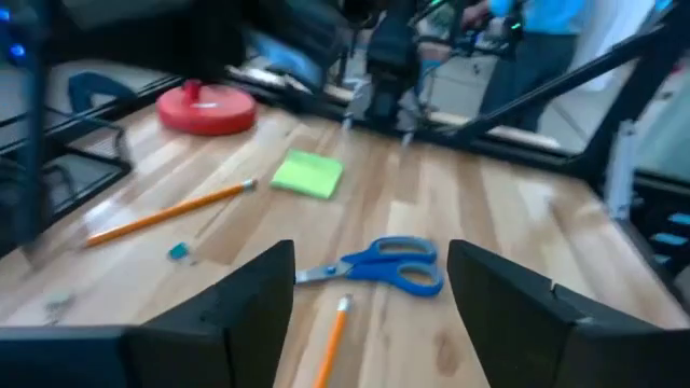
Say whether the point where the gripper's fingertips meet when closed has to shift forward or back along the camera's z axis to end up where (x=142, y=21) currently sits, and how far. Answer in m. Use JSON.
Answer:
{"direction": "forward", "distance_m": 0.041}

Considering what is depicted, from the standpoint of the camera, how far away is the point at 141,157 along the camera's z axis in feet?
1.431

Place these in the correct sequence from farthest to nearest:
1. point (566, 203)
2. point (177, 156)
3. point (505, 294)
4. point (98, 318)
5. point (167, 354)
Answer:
1. point (566, 203)
2. point (177, 156)
3. point (98, 318)
4. point (505, 294)
5. point (167, 354)

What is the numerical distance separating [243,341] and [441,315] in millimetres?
276

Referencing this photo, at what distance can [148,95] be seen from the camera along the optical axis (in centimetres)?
55.5

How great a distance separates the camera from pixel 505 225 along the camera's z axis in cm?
43.9

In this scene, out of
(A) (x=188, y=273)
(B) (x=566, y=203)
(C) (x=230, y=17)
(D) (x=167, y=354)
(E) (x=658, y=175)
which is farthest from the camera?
(E) (x=658, y=175)

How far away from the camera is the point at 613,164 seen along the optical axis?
20.76 inches

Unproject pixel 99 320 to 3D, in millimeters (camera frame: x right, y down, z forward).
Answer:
(-182, 91, 254)

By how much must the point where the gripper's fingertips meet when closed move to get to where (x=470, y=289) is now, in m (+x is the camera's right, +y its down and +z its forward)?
(0.023, 0.005, -0.017)

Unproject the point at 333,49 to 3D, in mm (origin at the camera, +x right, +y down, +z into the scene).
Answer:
(-7, -80, 189)

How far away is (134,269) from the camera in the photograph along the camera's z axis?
29.5cm

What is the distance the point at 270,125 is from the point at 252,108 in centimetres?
3.8

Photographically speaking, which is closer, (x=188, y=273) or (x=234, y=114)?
(x=188, y=273)

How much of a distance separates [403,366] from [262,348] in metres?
0.218

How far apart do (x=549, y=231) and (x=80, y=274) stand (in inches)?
19.89

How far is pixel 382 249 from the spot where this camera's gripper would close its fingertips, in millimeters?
256

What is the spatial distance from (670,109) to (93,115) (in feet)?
11.015

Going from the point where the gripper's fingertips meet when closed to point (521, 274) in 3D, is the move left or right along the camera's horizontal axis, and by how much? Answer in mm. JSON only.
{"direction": "right", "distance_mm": 30}

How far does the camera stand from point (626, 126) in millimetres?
522

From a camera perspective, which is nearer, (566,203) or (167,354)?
(167,354)

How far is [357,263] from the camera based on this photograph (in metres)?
0.332

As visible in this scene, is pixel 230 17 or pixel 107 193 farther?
pixel 107 193

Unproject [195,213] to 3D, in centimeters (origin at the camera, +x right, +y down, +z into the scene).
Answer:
(-15.9, 1.8, 36.6)

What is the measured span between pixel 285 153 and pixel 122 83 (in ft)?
0.887

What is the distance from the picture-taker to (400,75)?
56.7cm

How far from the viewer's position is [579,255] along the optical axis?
0.412 meters
